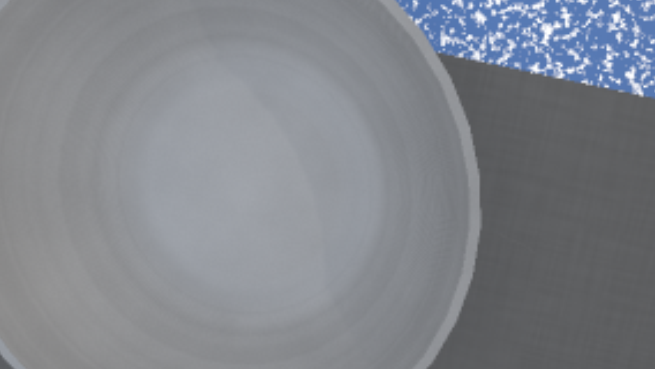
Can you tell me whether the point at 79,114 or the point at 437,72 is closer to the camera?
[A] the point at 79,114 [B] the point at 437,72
B

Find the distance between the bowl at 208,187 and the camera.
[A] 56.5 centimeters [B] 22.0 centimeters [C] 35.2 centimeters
B

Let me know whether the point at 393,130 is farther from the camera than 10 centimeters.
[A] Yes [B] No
A

